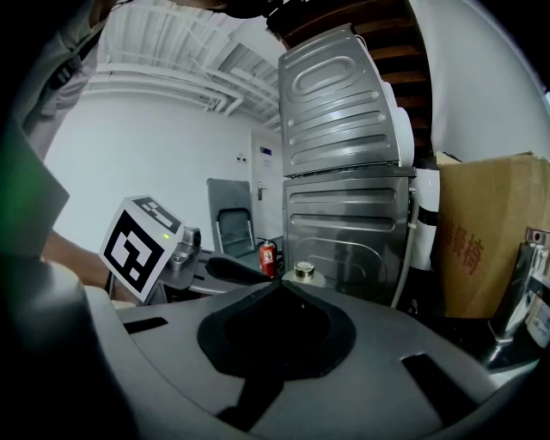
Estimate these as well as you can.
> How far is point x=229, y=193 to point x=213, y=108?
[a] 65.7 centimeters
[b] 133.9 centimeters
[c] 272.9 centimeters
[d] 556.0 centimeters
[b] 133.9 centimeters
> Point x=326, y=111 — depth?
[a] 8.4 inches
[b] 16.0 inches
[b] 16.0 inches
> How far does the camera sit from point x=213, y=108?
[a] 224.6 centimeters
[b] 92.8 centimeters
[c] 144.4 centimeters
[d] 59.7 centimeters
[c] 144.4 centimeters
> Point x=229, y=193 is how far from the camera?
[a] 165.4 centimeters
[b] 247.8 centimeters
[a] 165.4 centimeters
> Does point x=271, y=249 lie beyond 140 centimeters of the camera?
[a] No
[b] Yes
[a] No
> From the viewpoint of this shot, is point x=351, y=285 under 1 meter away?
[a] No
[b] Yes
[b] Yes
